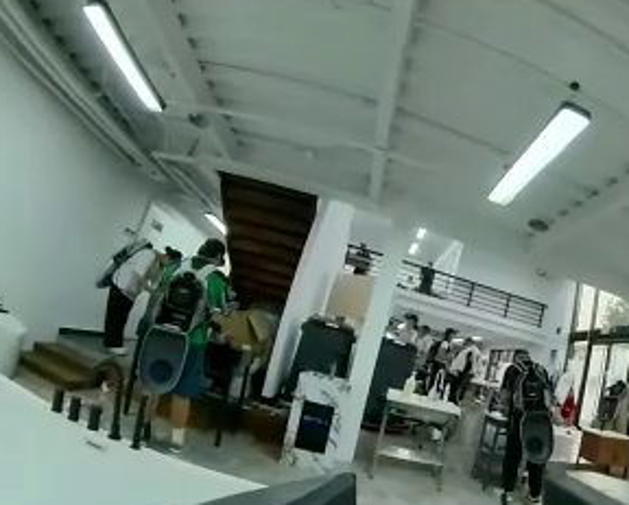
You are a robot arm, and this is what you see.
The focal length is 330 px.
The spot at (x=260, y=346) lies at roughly 347 centimeters from the camera.
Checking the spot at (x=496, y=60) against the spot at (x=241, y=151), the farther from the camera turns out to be the spot at (x=241, y=151).
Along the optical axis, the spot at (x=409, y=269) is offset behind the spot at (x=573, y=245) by 198 centimeters.
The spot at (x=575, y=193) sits 229 centimeters from the camera.
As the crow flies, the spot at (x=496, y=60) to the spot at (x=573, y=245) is 259 centimeters.
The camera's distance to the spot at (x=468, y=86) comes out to 197 centimeters.
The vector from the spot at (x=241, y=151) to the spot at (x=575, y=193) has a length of 357 centimeters.
